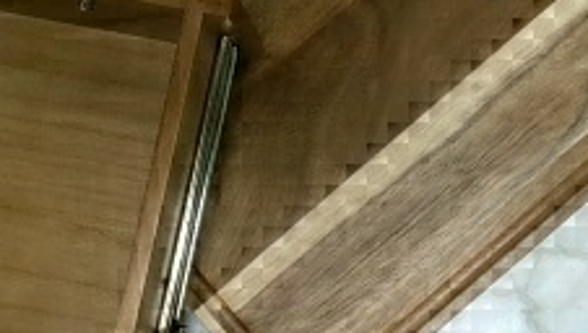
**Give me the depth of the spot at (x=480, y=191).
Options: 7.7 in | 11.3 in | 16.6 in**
16.6 in

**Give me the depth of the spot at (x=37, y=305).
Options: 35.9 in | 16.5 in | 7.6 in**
16.5 in

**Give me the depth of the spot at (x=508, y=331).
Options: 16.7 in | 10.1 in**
16.7 in

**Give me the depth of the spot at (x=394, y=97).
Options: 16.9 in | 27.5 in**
16.9 in

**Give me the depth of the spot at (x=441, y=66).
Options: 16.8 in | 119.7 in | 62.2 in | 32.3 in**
16.8 in

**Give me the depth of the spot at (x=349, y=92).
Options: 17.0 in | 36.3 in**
17.0 in

